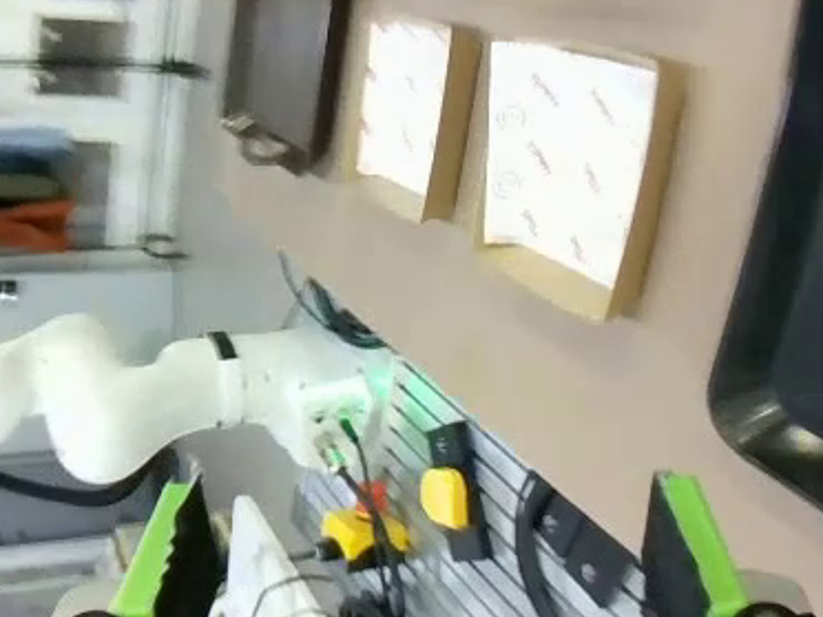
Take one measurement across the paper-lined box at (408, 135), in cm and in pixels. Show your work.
Physical size ≈ 14.8 cm
Edge pixels: (397, 213), (426, 23)
Apparent size = sqrt((426 - 397)^2 + (213 - 23)^2) = 192 px
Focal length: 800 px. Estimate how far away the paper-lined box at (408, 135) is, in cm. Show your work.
Distance from the camera = focal length * physical size / apparent size = 800 * 14.8 / 192 = 61.7 cm
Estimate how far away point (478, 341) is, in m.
0.56
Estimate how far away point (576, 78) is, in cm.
44.6
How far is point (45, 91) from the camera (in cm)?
374.8
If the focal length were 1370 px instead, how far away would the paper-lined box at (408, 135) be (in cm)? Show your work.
Distance from the camera = focal length * physical size / apparent size = 1370 * 14.8 / 192 = 105.6 cm
